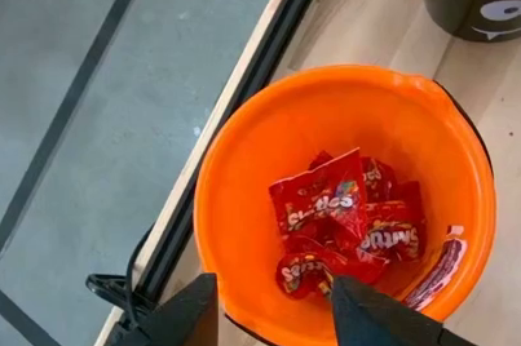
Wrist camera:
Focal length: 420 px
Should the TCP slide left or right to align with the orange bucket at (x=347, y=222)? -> Right
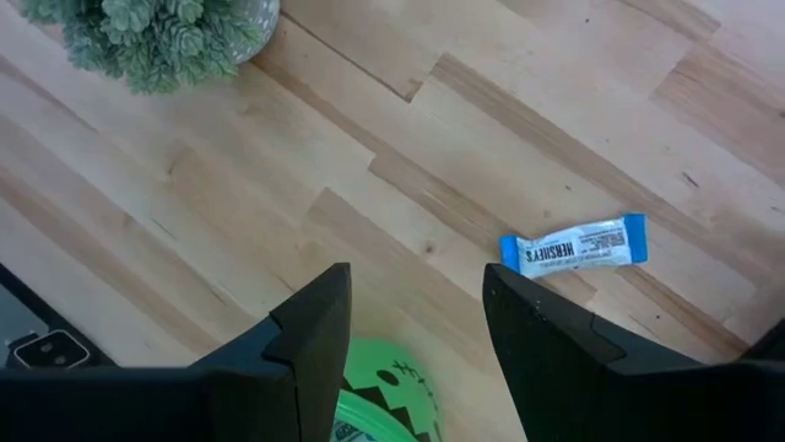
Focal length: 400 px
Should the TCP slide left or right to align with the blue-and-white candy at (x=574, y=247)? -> Right
